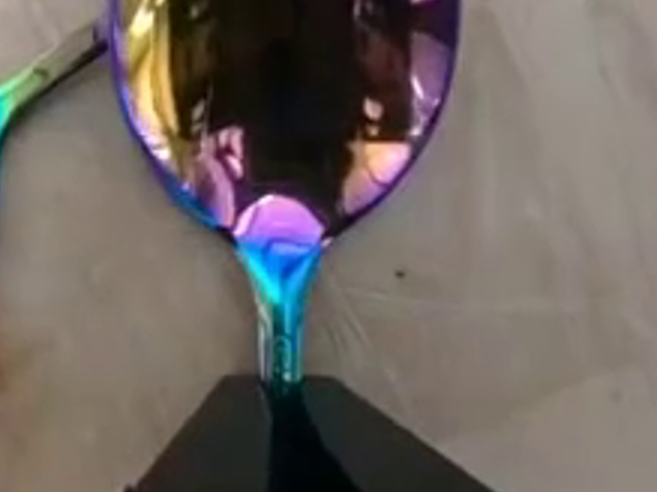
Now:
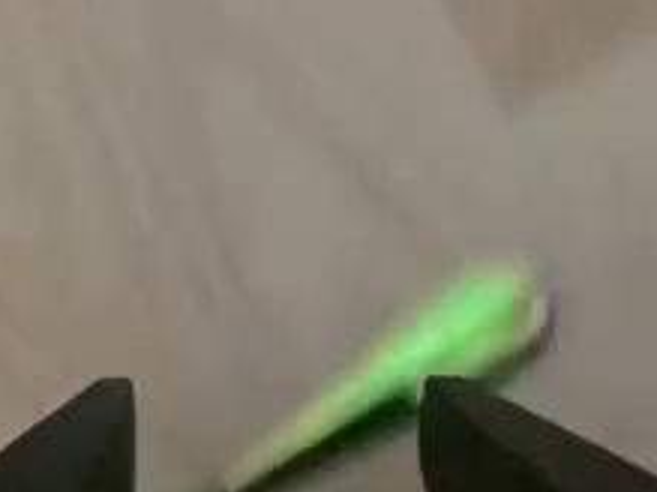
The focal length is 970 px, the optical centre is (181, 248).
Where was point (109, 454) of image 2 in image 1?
on the gripper
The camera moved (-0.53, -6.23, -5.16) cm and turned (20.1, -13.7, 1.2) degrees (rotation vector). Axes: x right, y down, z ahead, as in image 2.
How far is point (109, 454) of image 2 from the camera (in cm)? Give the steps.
Same point in image 1: it moves with the camera, so can't triangulate
Depth by eye ≈ 8.7 cm
